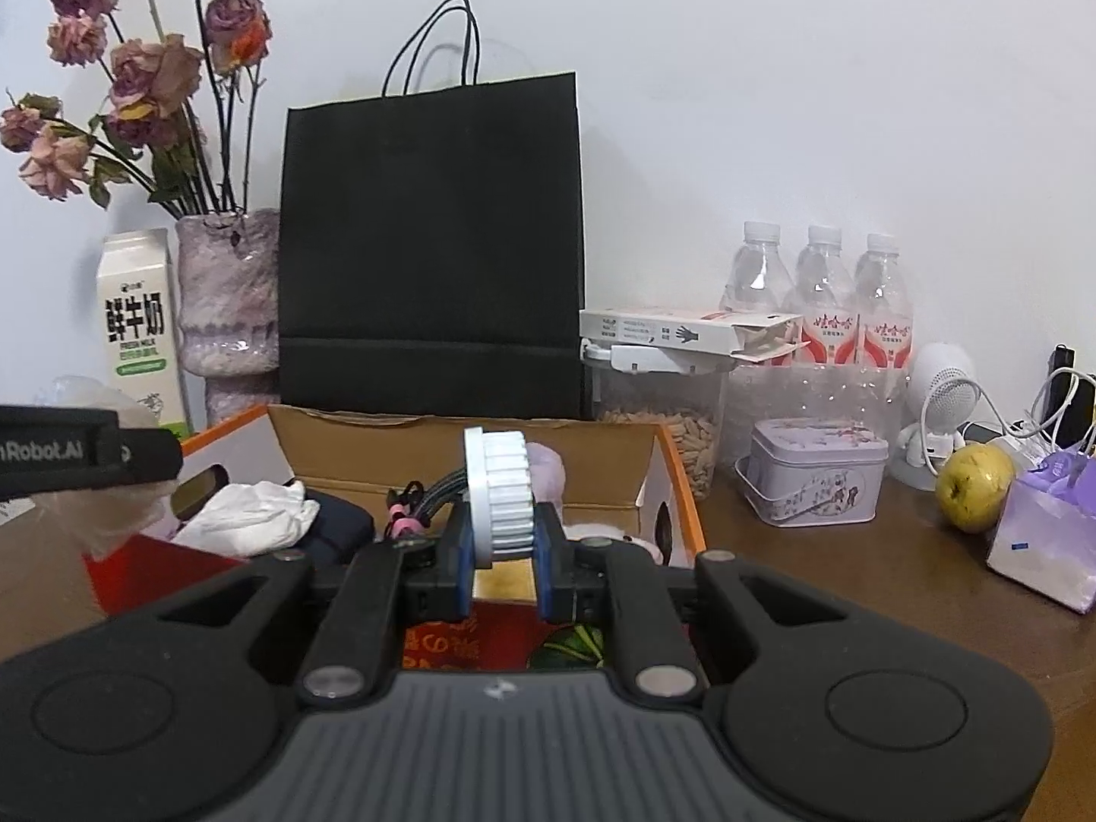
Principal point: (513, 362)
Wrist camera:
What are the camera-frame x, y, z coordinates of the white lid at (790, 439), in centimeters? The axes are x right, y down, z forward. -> (21.4, 4.2, 38.1)
